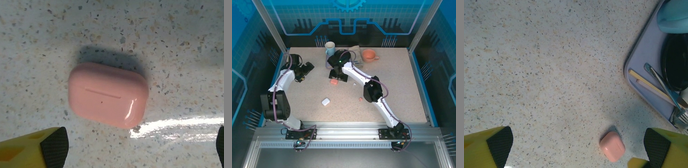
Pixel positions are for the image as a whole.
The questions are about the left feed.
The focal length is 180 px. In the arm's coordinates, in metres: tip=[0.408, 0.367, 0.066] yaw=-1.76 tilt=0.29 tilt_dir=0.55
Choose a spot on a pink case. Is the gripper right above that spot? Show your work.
Pink case: at (108, 95)
Where the gripper would land: (153, 98)
Offset right in the picture ~ -0.028 m
Offset up in the picture ~ 0.010 m
Picture right, in the arm's axes = (cos(yaw), sin(yaw)) = (cos(-1.76), sin(-1.76)) = (-0.188, -0.982)
Picture up, in the arm's axes = (-sin(yaw), cos(yaw)) = (0.982, -0.188)
Move = offset right * picture right + offset up * picture up = -0.028 * (-0.188, -0.982) + 0.010 * (0.982, -0.188) = (0.015, 0.026) m
New position = tip + move = (0.408, 0.367) + (0.015, 0.026) = (0.423, 0.393) m
Length of the move = sqrt(0.015**2 + 0.026**2) = 0.030 m
Lined up (within 0.02 m)? 0.030 >= 0.02, so no
